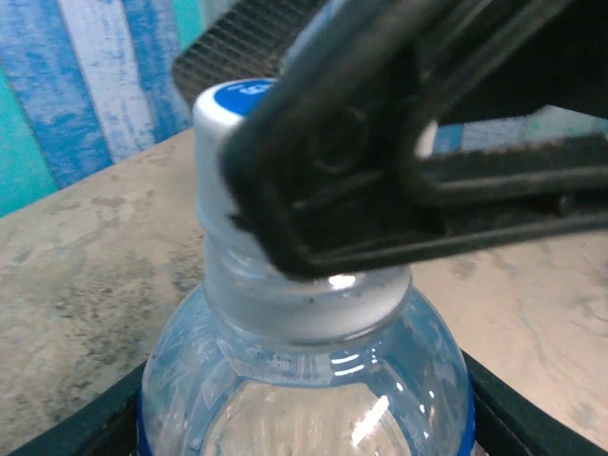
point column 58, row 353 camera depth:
31 cm
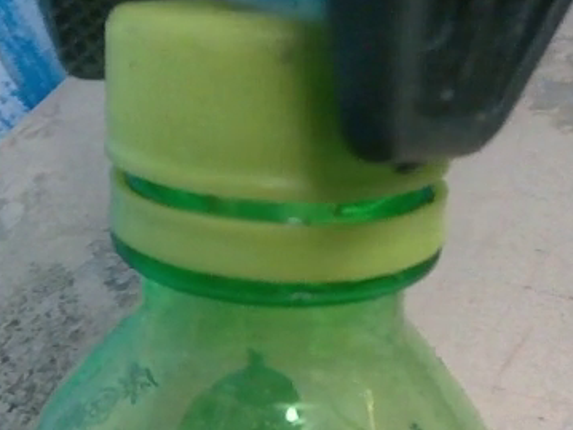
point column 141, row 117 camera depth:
6 cm
